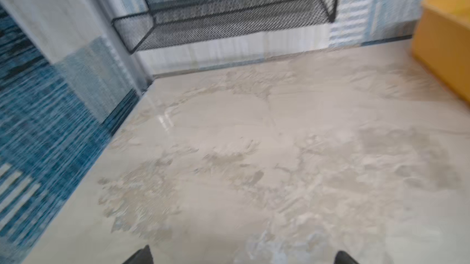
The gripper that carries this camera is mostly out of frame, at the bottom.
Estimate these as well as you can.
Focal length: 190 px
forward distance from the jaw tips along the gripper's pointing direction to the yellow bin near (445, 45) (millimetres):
203
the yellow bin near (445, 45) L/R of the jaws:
right
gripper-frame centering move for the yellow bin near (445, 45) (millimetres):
right by 260, up by 99
